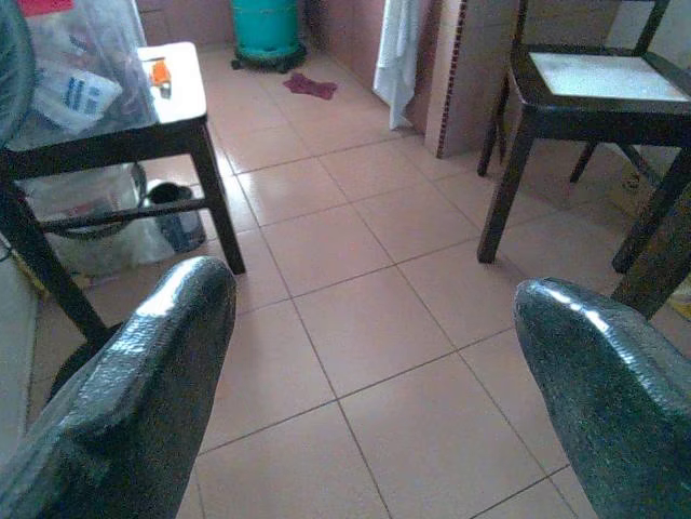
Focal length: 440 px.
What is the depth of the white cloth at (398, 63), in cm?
140.1
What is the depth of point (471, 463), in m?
0.765
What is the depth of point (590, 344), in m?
0.075
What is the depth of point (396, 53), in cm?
131.8
